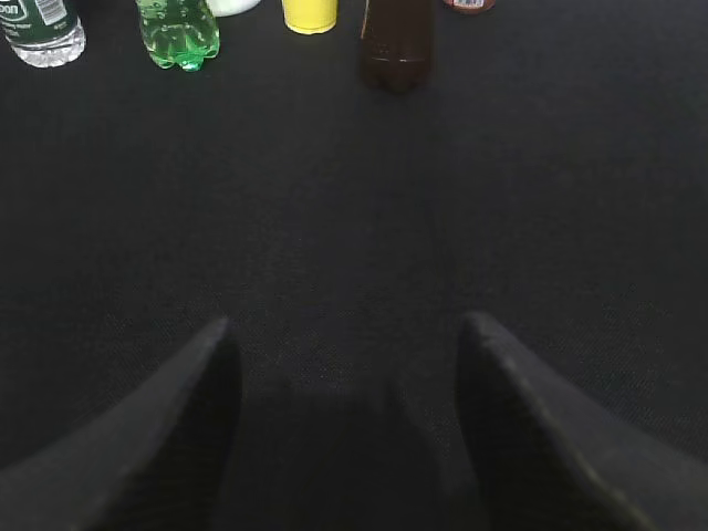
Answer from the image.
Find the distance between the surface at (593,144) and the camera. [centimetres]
Depth: 37.1 cm.
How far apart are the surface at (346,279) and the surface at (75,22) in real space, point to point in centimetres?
Somewhere around 31.4 cm.
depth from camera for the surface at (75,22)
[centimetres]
The surface at (75,22) sits about 43.1 cm away.
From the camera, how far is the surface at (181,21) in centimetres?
Close to 40.4 cm.
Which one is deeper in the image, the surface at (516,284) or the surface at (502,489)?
The more distant is the surface at (516,284).
